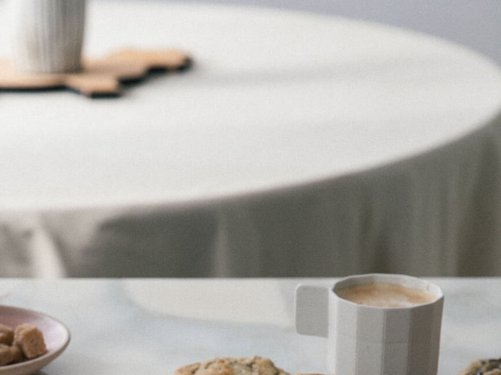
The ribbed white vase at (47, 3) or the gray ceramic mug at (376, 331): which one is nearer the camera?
The gray ceramic mug is closer.
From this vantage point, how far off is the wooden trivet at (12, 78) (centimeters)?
It's roughly 209.6 centimeters from the lens.
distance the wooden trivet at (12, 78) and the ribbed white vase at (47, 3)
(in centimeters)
approx 9.7 centimeters
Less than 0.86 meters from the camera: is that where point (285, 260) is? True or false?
false
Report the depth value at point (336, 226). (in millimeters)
Looks like 1726 millimeters.
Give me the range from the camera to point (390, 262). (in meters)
Depth: 1.799 meters.
